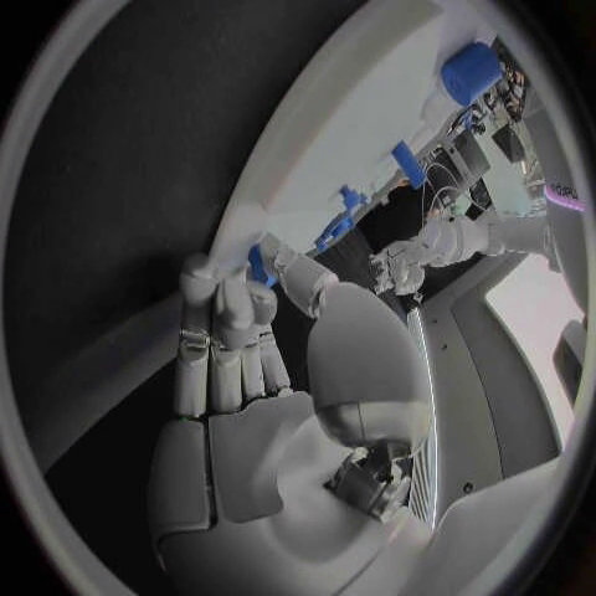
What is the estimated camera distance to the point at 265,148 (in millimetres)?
56

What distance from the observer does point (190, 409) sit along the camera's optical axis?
6.7cm

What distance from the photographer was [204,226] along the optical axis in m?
0.075

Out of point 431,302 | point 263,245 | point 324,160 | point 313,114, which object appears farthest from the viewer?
point 431,302

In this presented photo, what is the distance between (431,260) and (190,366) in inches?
16.27

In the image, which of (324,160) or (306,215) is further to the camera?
(306,215)

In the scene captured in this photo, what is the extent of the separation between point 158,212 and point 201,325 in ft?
0.160

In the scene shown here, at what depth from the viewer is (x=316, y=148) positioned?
54mm

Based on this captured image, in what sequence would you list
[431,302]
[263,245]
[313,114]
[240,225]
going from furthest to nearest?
[431,302]
[263,245]
[240,225]
[313,114]

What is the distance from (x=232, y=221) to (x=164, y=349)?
0.165m

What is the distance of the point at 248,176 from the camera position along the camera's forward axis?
0.064 meters

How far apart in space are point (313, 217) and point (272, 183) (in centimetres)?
11.4

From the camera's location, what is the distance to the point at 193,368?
7.3 centimetres

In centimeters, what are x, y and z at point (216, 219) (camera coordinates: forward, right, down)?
(7.8, -4.0, -3.3)

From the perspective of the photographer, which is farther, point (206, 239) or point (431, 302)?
point (431, 302)

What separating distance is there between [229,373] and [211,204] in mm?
69

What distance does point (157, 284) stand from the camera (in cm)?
7.5

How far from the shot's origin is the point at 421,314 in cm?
239.9

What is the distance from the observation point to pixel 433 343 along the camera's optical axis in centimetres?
197.4

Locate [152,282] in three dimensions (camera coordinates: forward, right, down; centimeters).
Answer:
(7.0, -7.6, -0.6)

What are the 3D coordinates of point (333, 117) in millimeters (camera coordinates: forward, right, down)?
(43, 14, -49)

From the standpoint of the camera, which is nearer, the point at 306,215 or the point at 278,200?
the point at 278,200

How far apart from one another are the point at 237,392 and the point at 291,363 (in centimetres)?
64.6
